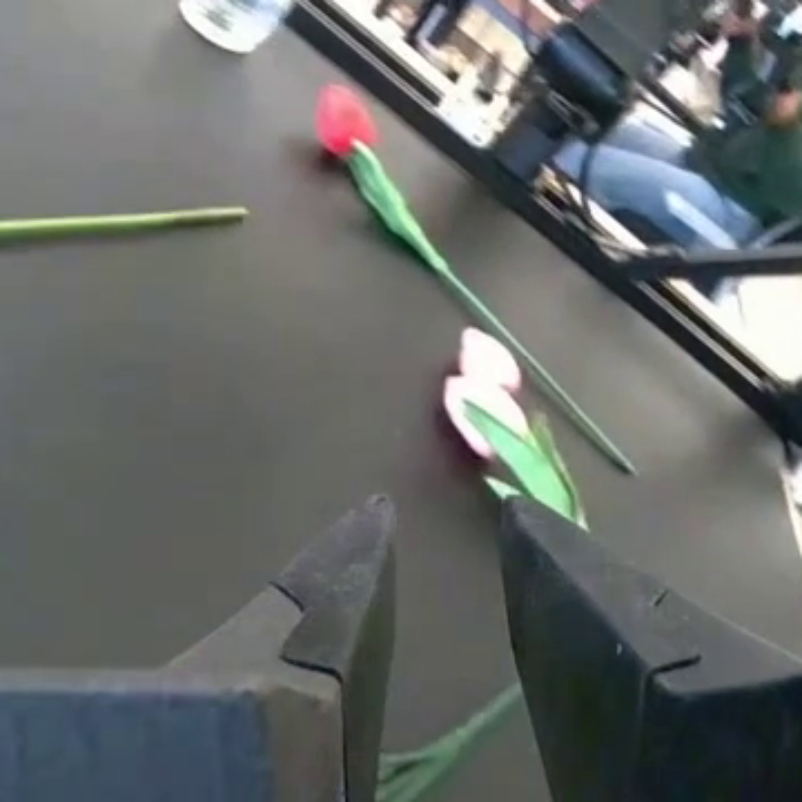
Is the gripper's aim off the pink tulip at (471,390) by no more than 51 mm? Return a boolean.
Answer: False
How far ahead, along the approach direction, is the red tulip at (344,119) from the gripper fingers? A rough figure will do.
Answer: Around 434 mm.
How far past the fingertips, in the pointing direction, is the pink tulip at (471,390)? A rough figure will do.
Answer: Around 270 mm.
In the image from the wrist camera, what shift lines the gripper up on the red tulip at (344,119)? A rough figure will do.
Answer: Left: 43 mm, up: 72 mm.
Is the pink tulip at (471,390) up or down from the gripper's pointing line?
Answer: Down.
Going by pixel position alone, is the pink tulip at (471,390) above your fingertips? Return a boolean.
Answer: True.
